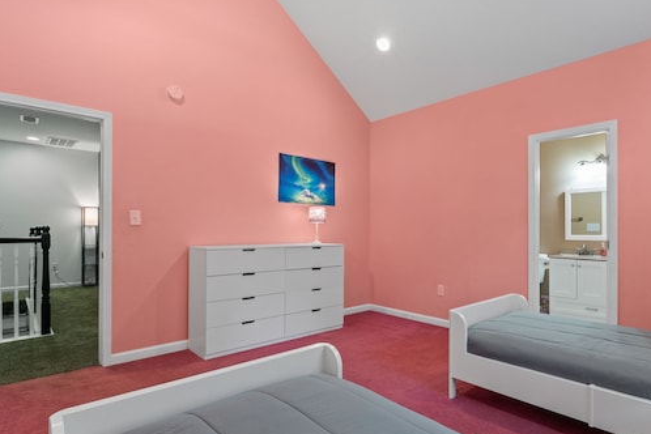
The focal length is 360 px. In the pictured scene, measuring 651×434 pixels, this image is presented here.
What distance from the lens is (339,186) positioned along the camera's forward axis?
472 centimetres

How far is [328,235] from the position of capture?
15.1 feet

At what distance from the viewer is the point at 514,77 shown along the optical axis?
3.53 meters

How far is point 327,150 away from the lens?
4.61 metres

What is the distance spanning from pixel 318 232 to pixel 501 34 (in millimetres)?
2780

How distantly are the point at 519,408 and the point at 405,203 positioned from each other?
2788 mm

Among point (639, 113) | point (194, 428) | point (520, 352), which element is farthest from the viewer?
point (639, 113)

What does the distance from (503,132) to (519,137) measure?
0.58ft

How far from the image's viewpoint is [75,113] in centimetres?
303

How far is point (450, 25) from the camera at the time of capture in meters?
3.41

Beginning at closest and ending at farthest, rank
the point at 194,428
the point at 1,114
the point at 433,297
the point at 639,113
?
1. the point at 194,428
2. the point at 639,113
3. the point at 433,297
4. the point at 1,114

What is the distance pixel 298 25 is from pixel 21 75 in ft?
8.82

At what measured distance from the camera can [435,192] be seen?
14.0 feet

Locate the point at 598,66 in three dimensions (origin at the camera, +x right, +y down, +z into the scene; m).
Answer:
(2.34, -1.29, 2.99)

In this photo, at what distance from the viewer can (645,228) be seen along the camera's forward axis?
8.84 ft

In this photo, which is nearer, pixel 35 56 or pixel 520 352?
pixel 520 352

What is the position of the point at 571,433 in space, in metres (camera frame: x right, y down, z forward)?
(1.37, 1.21, 1.88)

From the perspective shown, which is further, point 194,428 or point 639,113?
point 639,113

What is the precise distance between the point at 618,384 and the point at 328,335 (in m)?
2.63

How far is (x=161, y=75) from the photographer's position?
342cm

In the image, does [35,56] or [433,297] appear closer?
[35,56]

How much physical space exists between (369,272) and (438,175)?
1.67 m

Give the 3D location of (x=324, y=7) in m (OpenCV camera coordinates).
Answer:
(0.01, -2.21, 3.94)
